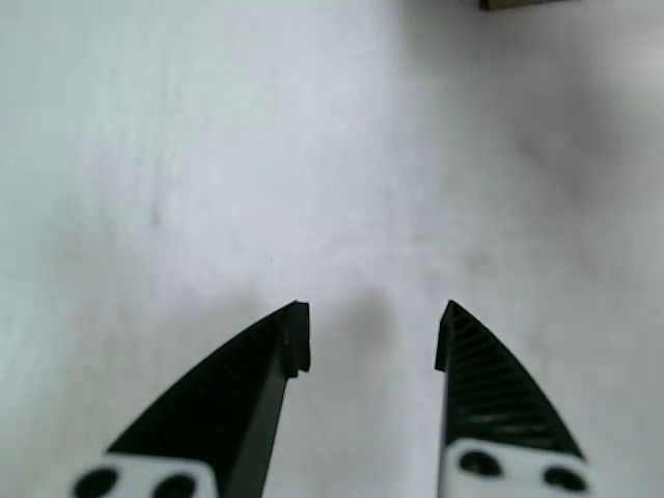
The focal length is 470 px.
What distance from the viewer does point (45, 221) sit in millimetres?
185

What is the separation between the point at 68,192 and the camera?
18.8 centimetres

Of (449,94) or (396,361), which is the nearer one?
(396,361)

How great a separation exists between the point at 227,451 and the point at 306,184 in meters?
0.111

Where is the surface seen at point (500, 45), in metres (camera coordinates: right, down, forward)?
(0.064, -0.078, 0.179)

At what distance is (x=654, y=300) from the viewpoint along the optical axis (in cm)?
14.3

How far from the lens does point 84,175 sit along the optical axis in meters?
0.189

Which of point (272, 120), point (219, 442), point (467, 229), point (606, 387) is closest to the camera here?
point (219, 442)

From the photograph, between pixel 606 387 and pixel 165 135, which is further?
pixel 165 135

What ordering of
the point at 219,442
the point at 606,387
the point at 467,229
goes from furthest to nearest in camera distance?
1. the point at 467,229
2. the point at 606,387
3. the point at 219,442

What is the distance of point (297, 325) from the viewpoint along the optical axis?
0.420 feet

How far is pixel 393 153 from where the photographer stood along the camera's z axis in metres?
0.172

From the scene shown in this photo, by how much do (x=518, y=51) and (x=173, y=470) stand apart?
179 millimetres

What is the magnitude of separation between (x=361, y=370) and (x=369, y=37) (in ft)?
0.429

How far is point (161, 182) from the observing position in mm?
183

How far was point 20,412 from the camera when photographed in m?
0.162

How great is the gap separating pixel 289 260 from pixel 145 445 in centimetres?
9.1

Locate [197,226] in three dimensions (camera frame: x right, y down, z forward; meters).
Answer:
(-0.050, -0.009, 0.174)

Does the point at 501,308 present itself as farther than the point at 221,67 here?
No

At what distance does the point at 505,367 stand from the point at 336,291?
0.222 feet

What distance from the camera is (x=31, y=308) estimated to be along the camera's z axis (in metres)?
0.174

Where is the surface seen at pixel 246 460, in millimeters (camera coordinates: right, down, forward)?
(-15, 36, 82)

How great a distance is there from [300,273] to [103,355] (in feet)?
0.244
